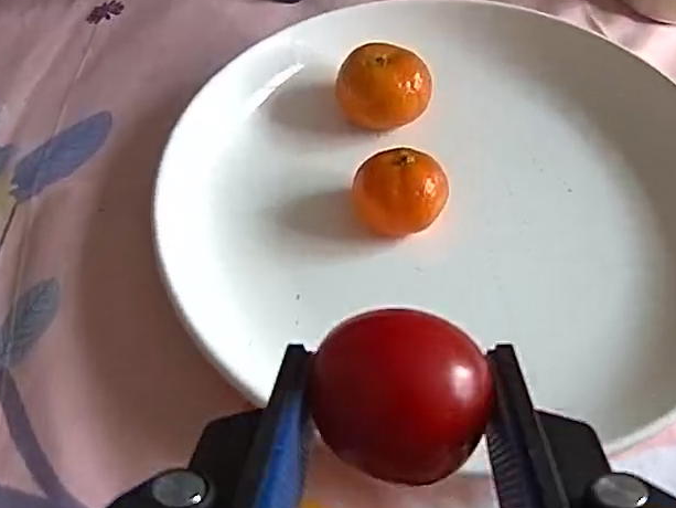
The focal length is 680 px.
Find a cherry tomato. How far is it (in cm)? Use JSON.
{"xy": [398, 383], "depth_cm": 10.2}
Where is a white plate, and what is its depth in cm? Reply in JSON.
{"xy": [594, 239], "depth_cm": 28.7}
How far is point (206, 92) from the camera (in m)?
0.298
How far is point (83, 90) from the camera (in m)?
0.347
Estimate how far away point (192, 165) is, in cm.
27.7
